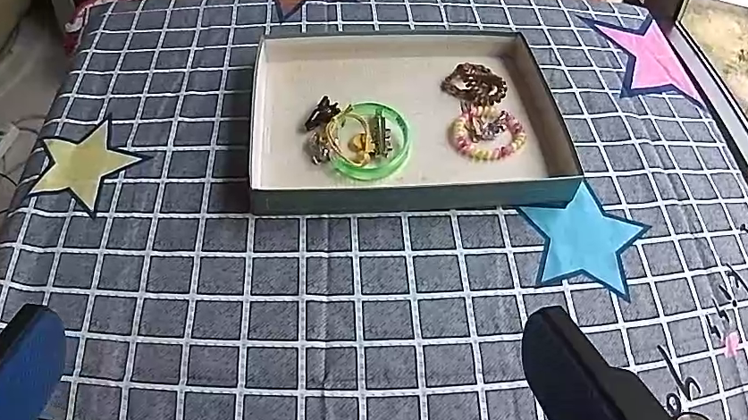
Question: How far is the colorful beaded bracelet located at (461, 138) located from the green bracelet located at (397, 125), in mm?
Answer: 63 mm

